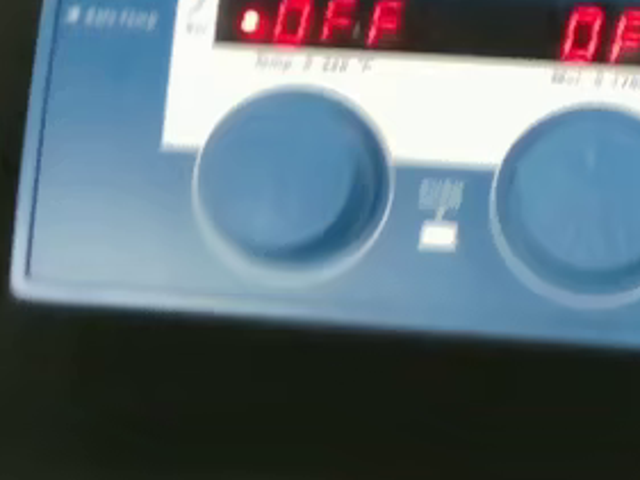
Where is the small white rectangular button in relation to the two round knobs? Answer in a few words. Between the two knobs
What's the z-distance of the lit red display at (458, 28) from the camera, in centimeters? 29.8
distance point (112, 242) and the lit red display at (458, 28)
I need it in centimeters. 8.7
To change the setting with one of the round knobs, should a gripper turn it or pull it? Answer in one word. Turn
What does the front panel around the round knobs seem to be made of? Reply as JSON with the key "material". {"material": "metal"}
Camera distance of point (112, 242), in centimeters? 30.1
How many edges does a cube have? A cube has twelve edges.
